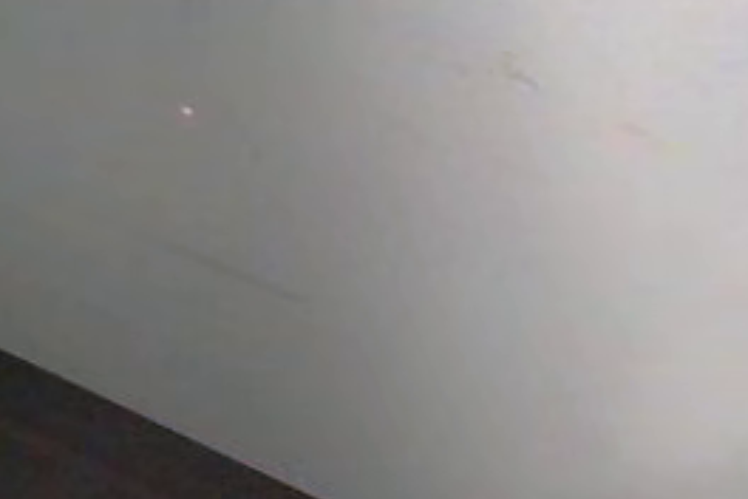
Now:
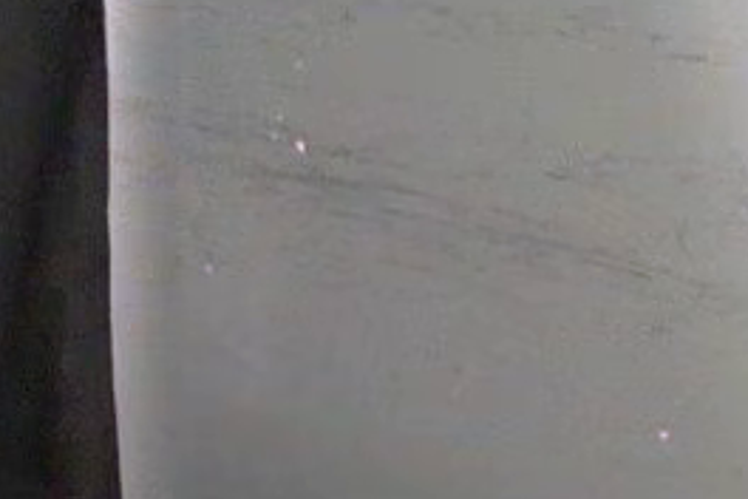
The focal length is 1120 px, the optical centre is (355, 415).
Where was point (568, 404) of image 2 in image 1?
[93, 71]
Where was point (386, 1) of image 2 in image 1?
out of view
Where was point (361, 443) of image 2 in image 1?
out of view
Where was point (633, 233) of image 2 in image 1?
out of view
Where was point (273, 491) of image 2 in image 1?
out of view
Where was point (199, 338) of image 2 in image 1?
out of view
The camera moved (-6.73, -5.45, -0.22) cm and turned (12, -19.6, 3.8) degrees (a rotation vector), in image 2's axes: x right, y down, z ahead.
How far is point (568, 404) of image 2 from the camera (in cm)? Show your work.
In image 1: (93, 71)
Lens distortion: small
Corrected for the turn = (93, 71) rotated by (-12, 19.6, -3.8) degrees = (472, 327)
Shift in x = 472 − 568 = -96 px
Pixels from centre = 472 − 355 = 117 px
Depth = (focal length × move right − pixels from centre × move ahead) ÷ shift = (1120 × (-6.73) − 117 × (-0.22)) ÷ (-96) = (-7537.6 − (-25.74)) ÷ (-96) = -7511.86 ÷ (-96) = 78.2 cm
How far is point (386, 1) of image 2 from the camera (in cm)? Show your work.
In image 1: out of view, so can't triangulate
Depth ≈ 79.4 cm
